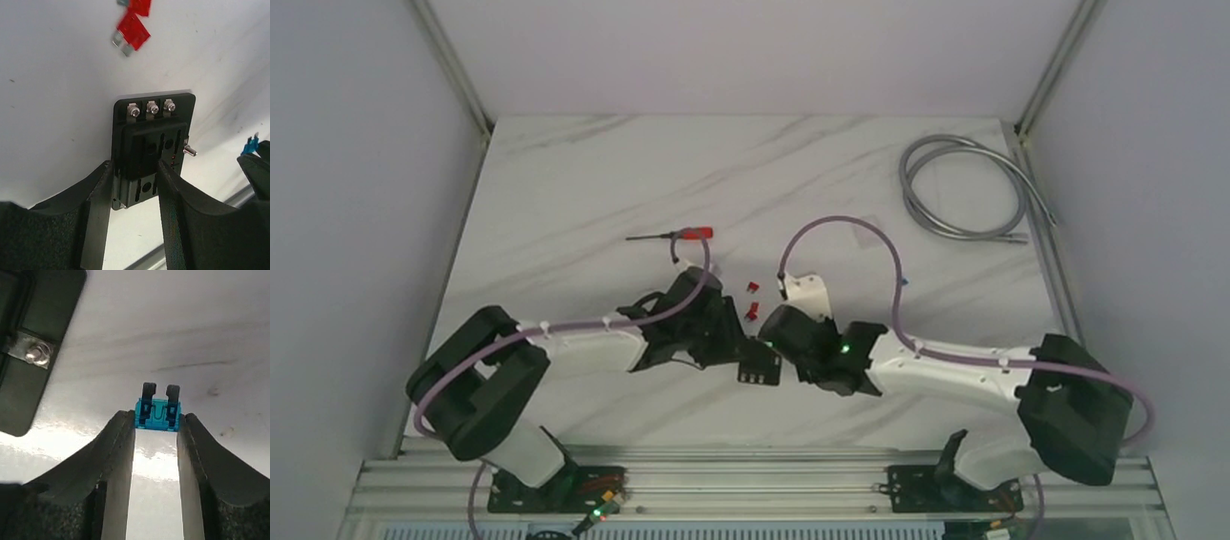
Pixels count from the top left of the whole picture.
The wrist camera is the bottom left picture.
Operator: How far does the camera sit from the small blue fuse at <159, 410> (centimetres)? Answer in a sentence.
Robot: The small blue fuse at <159, 410> has a depth from the camera of 14.7 centimetres.
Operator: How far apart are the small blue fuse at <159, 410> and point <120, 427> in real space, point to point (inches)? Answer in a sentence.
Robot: The segment joining the small blue fuse at <159, 410> and point <120, 427> has a length of 1.1 inches.
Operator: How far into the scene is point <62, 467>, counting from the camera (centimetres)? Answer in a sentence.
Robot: The camera is separated from point <62, 467> by 9.2 centimetres.
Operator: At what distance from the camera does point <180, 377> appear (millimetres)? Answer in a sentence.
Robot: Point <180, 377> lies at roughly 183 millimetres from the camera.
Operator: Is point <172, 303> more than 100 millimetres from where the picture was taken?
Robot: Yep.
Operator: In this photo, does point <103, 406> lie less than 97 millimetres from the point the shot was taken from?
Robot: Nope.
